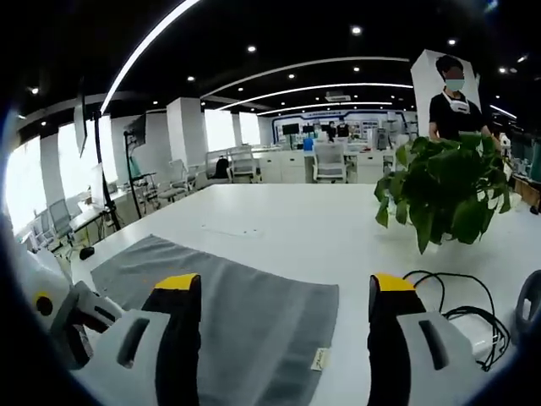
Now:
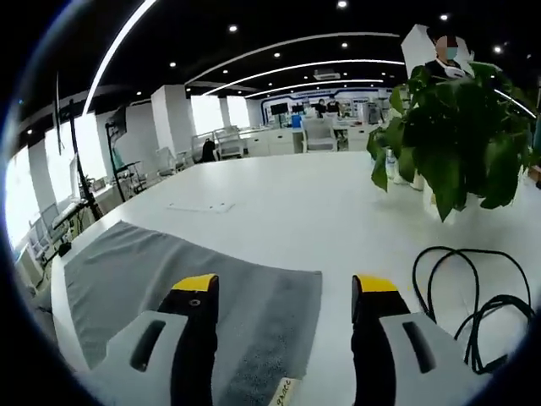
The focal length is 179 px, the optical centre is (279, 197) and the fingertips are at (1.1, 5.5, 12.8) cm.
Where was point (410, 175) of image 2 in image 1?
[403, 220]
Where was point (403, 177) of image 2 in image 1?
[398, 220]
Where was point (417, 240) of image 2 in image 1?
[407, 265]
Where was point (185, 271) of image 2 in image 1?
[236, 286]
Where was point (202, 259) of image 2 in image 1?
[248, 276]
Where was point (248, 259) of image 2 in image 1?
[286, 276]
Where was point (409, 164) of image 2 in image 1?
[403, 213]
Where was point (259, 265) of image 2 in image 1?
[295, 280]
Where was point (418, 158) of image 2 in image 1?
[410, 209]
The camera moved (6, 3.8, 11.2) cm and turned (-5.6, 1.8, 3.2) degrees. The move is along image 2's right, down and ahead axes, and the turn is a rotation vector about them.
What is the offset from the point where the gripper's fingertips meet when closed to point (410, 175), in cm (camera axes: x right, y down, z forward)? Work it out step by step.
Same point in image 1: (403, 220)
Lens distortion: too large to triangulate
Depth ~ 22.4 cm
Right of the camera ~ 20.5 cm
Down from the camera ~ -3.5 cm
From the fingertips = (right, down, depth) - fingertips = (20.5, -3.5, 22.4) - (1.1, 5.5, 12.8) = (19.4, -9.0, 9.6) cm
Would closing now pinch that exact spot? no
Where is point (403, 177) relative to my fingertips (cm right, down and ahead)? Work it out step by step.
Same point in image 1: (398, 220)
Lens distortion: too large to triangulate
Depth ~ 23.8 cm
Right of the camera ~ 20.1 cm
Down from the camera ~ -3.3 cm
From the fingertips = (right, down, depth) - fingertips = (20.1, -3.3, 23.8) - (1.1, 5.5, 12.8) = (19.0, -8.8, 11.0) cm
Would closing now pinch that exact spot? no
